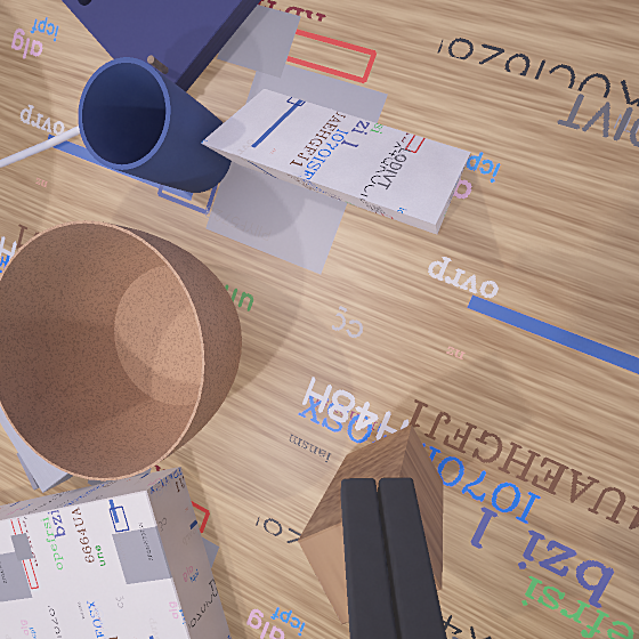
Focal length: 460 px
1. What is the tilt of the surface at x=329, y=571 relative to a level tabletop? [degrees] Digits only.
0
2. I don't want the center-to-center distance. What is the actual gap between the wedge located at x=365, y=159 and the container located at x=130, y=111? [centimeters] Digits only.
0.5
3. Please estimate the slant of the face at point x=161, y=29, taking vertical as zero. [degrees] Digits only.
90
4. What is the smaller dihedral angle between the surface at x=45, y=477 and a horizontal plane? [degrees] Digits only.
0
